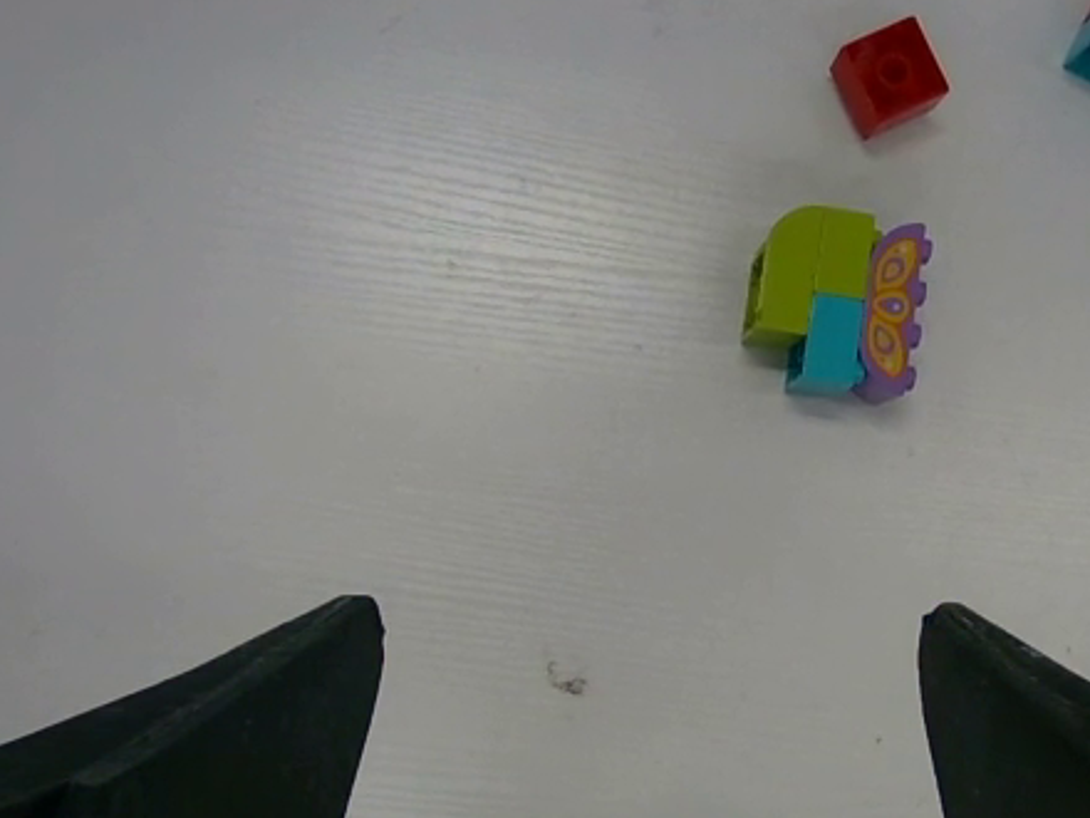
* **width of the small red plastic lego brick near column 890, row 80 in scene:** 3.7 cm
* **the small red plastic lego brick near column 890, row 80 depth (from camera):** 36.0 cm
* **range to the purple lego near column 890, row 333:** 34.5 cm
